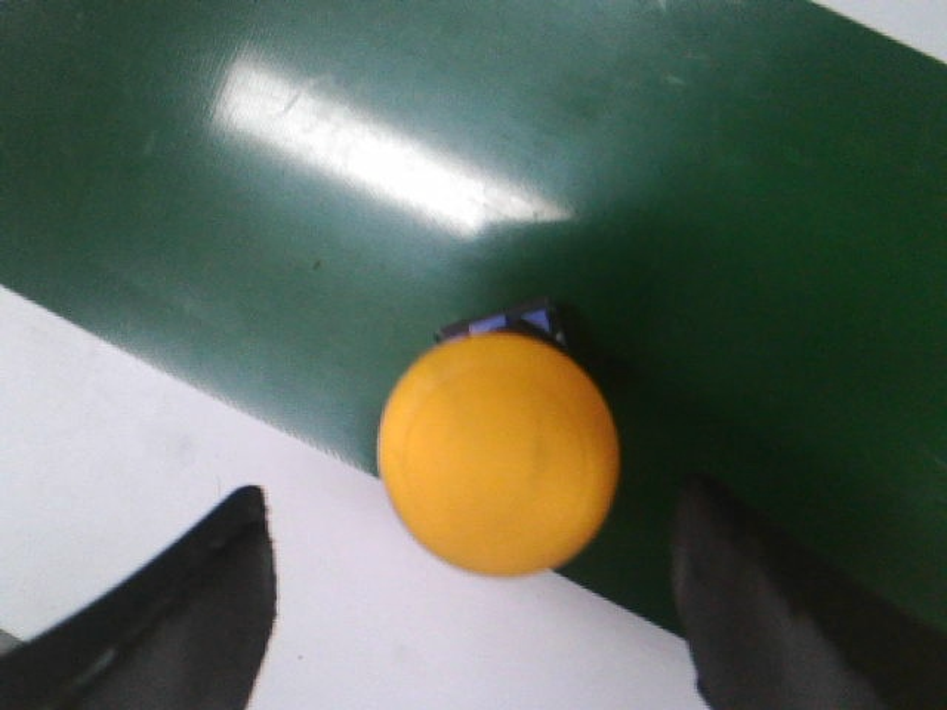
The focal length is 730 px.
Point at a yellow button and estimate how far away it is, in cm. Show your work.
Position in the image: (497, 440)
Opposite edges: (498, 333), (498, 574)
Span in the image = 574 - 333 = 241 px
Real span ≈ 4.2 cm
Depth = focal length * real span / span in the image = 730 * 4.2 / 241 = 12.7 cm
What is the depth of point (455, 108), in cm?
18.0
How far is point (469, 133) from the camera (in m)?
0.18
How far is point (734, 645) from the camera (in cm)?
9.6
